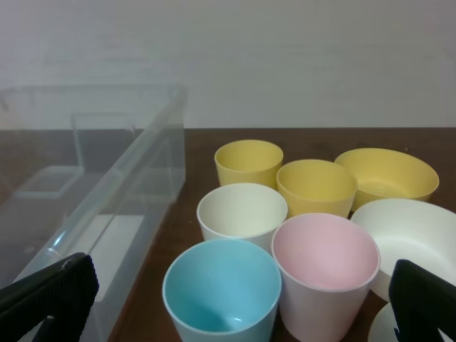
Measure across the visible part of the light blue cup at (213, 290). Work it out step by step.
Physical span ~ 7.5 cm
Endpoints: (162, 290), (280, 290)
Apparent span = 280 - 162 = 118 px
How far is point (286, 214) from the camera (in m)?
0.264
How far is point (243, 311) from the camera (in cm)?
25.5
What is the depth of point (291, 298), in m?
0.212
